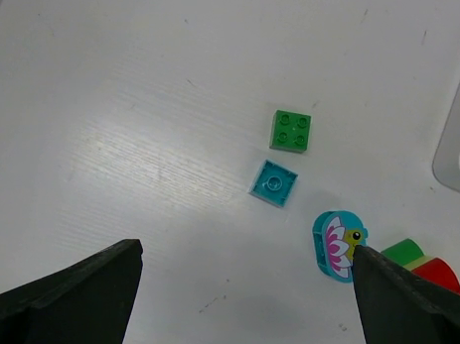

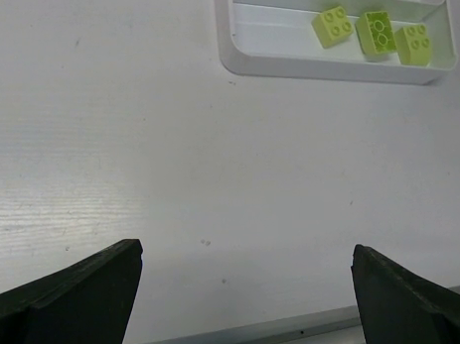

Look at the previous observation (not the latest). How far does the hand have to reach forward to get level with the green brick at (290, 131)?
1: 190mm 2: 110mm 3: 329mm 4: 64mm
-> 1
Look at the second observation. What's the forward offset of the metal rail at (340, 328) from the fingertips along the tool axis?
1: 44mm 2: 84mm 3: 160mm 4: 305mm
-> 2
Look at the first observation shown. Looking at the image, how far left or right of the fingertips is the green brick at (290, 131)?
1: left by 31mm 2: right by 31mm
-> 2
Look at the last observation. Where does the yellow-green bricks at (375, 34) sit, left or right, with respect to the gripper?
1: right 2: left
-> 1
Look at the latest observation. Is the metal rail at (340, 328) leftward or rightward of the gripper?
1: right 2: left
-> 1
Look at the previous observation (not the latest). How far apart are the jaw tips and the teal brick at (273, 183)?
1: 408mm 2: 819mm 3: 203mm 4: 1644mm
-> 3
